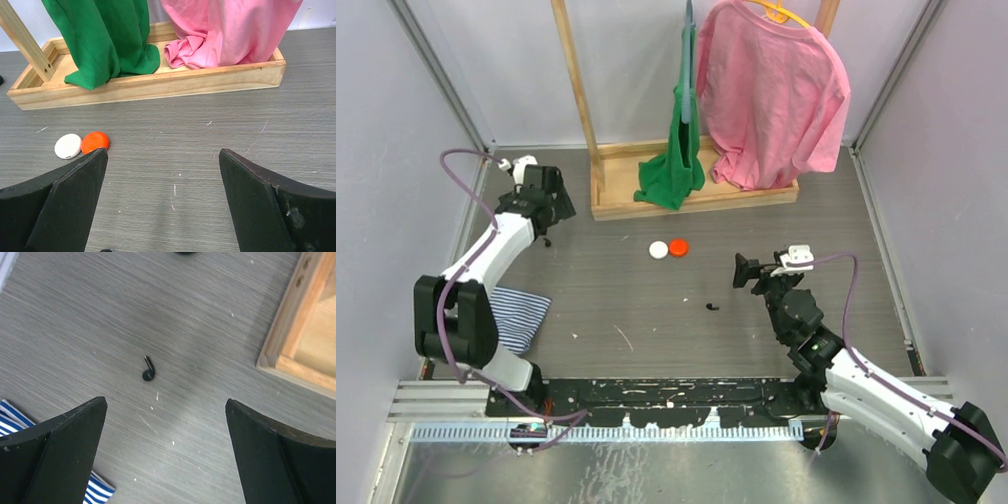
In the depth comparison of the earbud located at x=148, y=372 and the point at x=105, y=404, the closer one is the point at x=105, y=404.
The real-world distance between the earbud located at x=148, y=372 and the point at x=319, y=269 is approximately 8.5 inches.
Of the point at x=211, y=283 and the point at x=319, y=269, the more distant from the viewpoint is the point at x=211, y=283.
